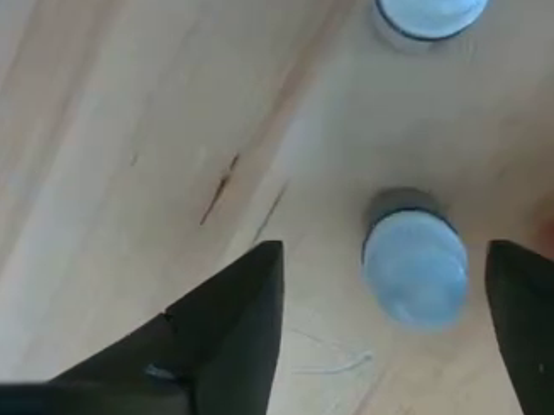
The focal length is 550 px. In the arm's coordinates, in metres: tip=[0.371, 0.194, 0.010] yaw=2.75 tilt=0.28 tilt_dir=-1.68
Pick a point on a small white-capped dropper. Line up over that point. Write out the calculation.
Small white-capped dropper: at (415, 256)
Spot straight below the gripper: (400, 273)
Offset right in the image ~ 0.002 m
Offset up in the image ~ 0.008 m
Image right, in the arm's axes = (cos(yaw), sin(yaw)) = (cos(2.75), sin(2.75)) = (-0.924, 0.382)
Image up, in the arm's axes = (-sin(yaw), cos(yaw)) = (-0.382, -0.924)
Move = offset right * image right + offset up * image up = 0.002 * (-0.924, 0.382) + 0.008 * (-0.382, -0.924) = (-0.005, -0.007) m
Target = tip + move = (0.371, 0.194) + (-0.005, -0.007) = (0.366, 0.187) m
Length of the move = sqrt((-0.005)**2 + (-0.007)**2) = 0.009 m
Lined up to begin with (within 0.02 m)? 0.009 < 0.02, so yes
